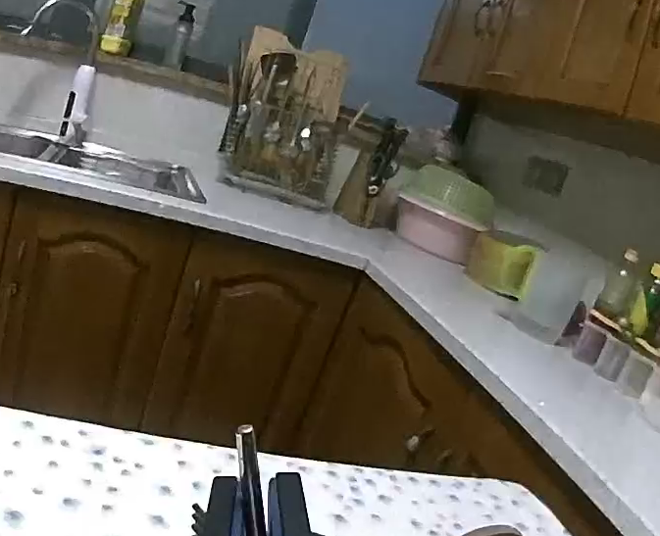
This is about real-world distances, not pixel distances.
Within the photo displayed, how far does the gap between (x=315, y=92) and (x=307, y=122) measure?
8.7cm

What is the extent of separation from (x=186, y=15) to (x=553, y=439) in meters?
1.427

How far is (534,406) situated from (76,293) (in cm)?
85.8

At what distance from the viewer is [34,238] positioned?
1.053m

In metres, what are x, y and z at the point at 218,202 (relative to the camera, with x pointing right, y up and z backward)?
(-0.242, 0.146, -1.306)

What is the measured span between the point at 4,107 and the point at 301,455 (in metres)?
1.190

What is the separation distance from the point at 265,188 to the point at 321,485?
1.161 metres

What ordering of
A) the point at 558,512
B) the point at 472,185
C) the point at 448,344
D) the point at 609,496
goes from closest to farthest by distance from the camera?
the point at 609,496 → the point at 558,512 → the point at 448,344 → the point at 472,185

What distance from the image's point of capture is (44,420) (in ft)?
1.411

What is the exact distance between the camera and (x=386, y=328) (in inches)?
44.81

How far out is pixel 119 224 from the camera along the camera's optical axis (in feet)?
3.616

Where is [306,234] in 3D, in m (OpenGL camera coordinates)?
(-0.050, 0.071, -1.296)

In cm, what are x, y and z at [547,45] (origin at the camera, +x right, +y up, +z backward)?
(51.8, 52.7, -129.3)

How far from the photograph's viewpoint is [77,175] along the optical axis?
1098 millimetres

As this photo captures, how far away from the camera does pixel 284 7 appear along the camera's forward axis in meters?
1.770

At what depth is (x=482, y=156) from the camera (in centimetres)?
193.8

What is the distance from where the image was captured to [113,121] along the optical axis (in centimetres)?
152.4

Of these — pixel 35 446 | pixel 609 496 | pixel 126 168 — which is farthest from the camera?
pixel 126 168

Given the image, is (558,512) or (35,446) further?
(558,512)

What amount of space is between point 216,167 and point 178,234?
0.543m

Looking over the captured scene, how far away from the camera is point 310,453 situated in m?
1.287

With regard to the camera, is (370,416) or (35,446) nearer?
(35,446)
